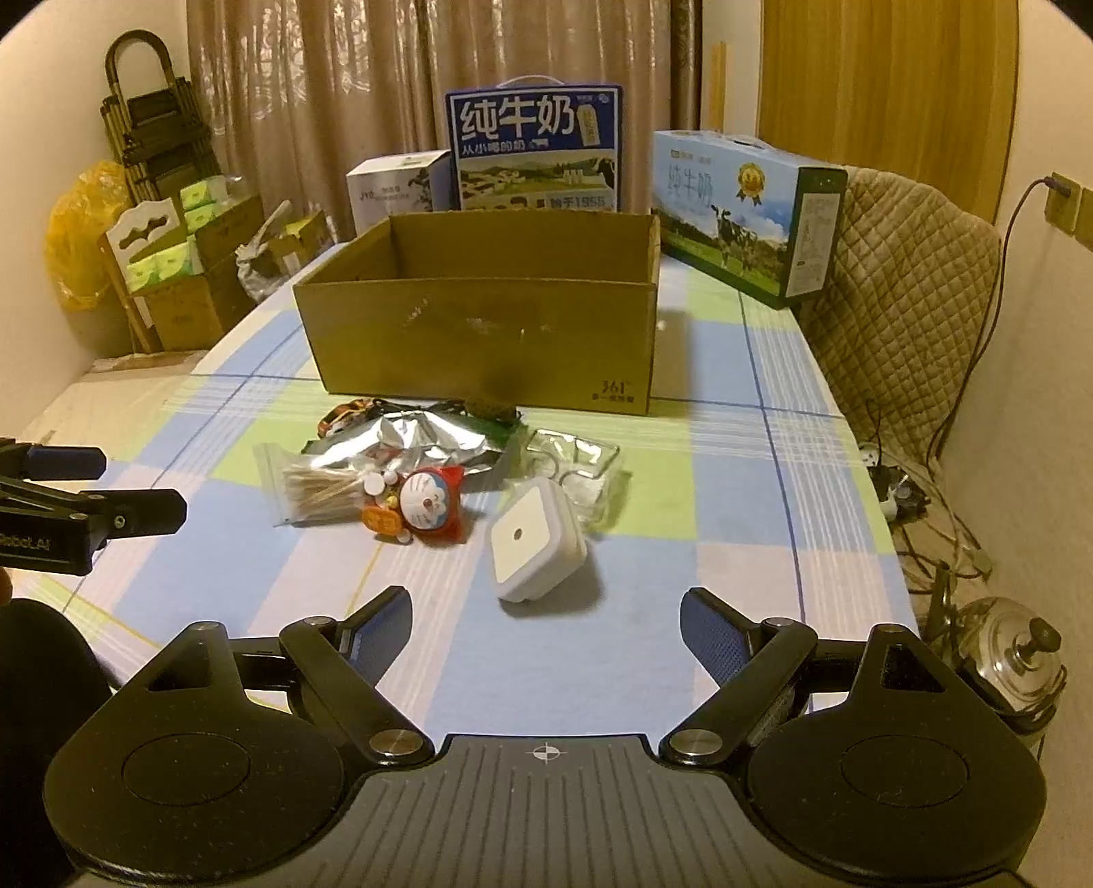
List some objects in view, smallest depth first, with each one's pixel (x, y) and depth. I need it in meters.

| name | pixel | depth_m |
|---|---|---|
| white square box | [537, 542] | 0.295 |
| red Doraemon toy | [429, 499] | 0.337 |
| clear plastic bag | [296, 492] | 0.356 |
| brown cardboard box | [557, 309] | 0.396 |
| blue milk carton box | [557, 146] | 0.566 |
| blue milk carton box | [752, 215] | 0.570 |
| white cardboard box | [380, 188] | 0.604 |
| beige quilted chair | [893, 337] | 0.734 |
| brown cardboard box | [191, 313] | 1.133 |
| brown cardboard box | [292, 253] | 1.149 |

